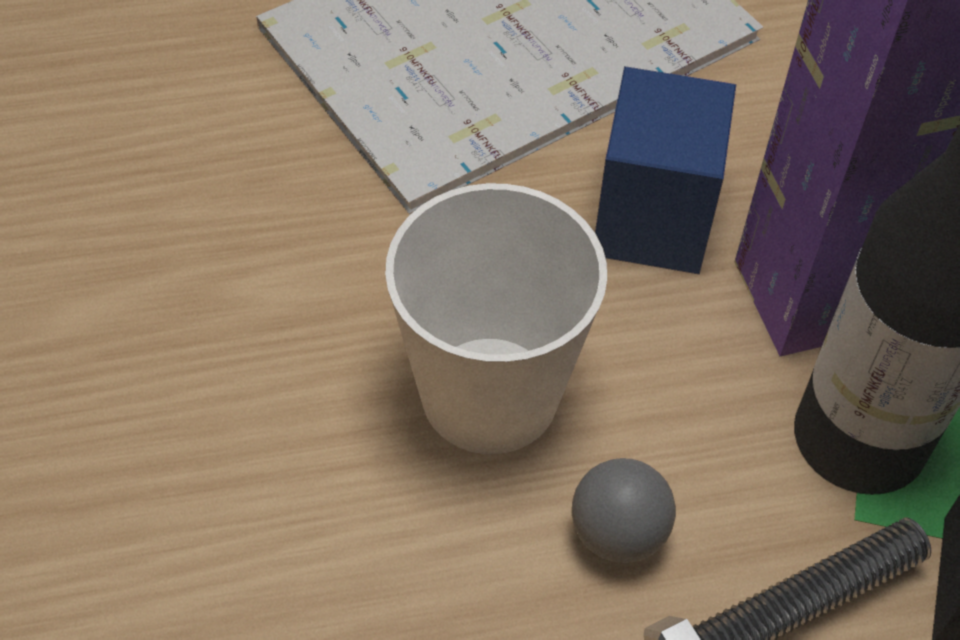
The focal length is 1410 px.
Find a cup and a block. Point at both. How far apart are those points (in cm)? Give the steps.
Cup: at (494, 301), depth ≈ 63.0 cm
Block: at (664, 169), depth ≈ 62.1 cm
Difference across the image ≈ 9.5 cm
Depth difference = 63.0 − 62.1 = 0.9 cm
Distance = √(difference across the image² + depth difference²) = √(9.5² + 0.9²) = 9.5 cm
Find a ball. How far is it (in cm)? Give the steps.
Pixel: (623, 510)
Edge pixels: (586, 473), (660, 547)
Size in pixels = √((660 − 586)² + (547 − 473)²) = 105 px
Real size ≈ 4.2 cm
Distance = focal length × real size / size in pixels = 1410 × 4.2 / 105 = 56.4 cm
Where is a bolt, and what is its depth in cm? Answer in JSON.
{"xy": [809, 589], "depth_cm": 56.0}
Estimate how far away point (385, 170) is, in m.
0.697
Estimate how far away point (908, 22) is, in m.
0.480
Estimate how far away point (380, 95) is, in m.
0.726
